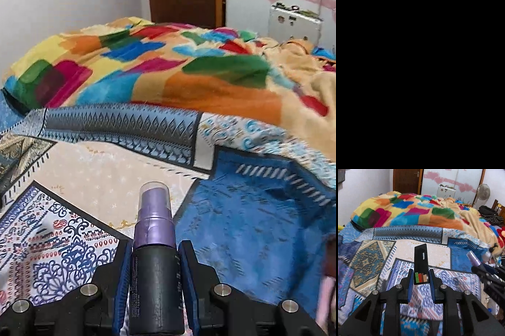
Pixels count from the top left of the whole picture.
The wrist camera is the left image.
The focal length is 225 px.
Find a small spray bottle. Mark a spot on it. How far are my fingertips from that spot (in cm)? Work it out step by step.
Where the fingertips would meet: at (153, 254), depth ≈ 12.9 cm
Small spray bottle: at (156, 264), depth ≈ 9.3 cm
Forward = object depth - fingertip depth = 9.3 - 12.9 = -3.6 cm
Right of the fingertips ≈ 0.1 cm
Down from the fingertips ≈ -0.6 cm
Total distance = √(forward² + right² + down²) = √((-3.6)² + 0.1² + (-0.6)²) = 3.7 cm
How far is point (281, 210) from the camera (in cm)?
21.1
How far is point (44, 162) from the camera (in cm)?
29.3
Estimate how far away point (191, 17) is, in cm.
184.7
